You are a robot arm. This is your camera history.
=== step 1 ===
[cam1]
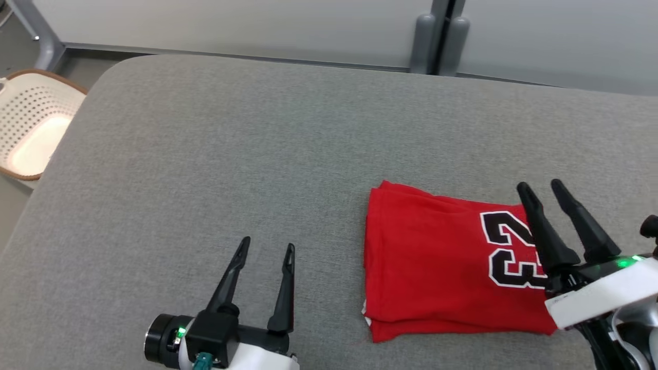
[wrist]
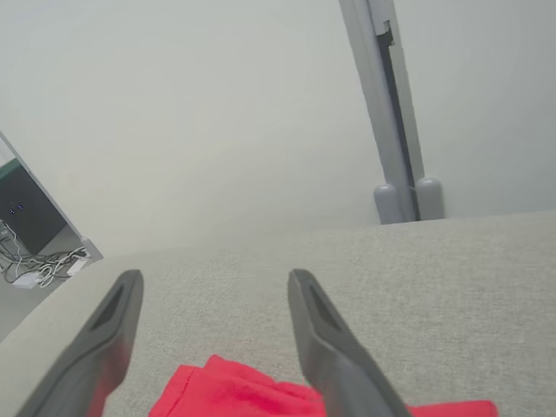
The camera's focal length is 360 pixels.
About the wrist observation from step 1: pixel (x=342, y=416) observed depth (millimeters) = 67
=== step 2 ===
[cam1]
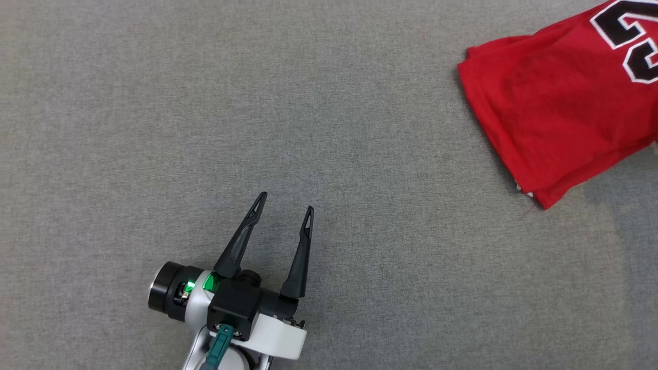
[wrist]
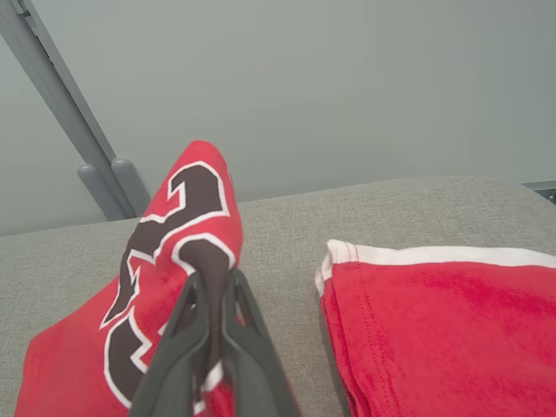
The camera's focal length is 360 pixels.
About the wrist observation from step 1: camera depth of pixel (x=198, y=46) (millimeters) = 673
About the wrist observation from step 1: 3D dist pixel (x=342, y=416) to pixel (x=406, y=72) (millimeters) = 622
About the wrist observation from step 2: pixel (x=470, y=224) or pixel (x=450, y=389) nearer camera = pixel (x=450, y=389)
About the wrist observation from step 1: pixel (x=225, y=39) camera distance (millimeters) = 654
